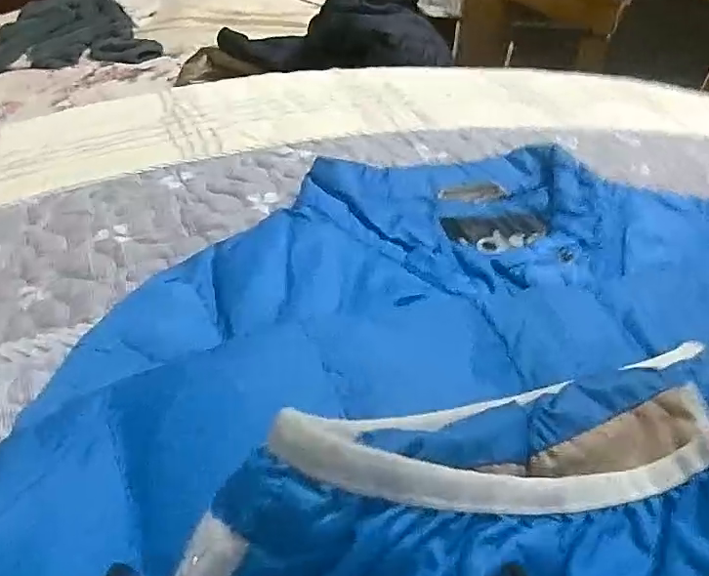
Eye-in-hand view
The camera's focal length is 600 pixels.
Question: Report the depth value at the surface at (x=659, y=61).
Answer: Roughly 67.6 in

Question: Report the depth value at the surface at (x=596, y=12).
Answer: Roughly 81.6 in

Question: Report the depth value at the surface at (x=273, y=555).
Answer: Roughly 4.3 in

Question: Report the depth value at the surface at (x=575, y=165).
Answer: Roughly 14.2 in

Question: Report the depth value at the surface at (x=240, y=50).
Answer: Roughly 36.9 in

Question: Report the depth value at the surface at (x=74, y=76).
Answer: Roughly 58.3 in

